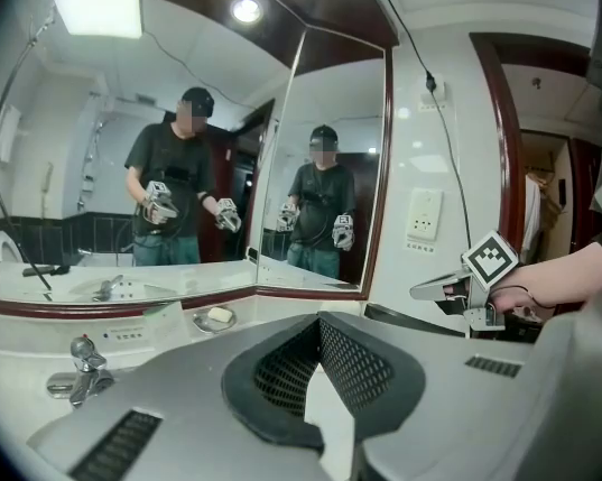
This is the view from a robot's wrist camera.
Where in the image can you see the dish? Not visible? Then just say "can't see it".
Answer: (210, 323)
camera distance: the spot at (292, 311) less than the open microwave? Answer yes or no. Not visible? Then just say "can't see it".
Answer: can't see it
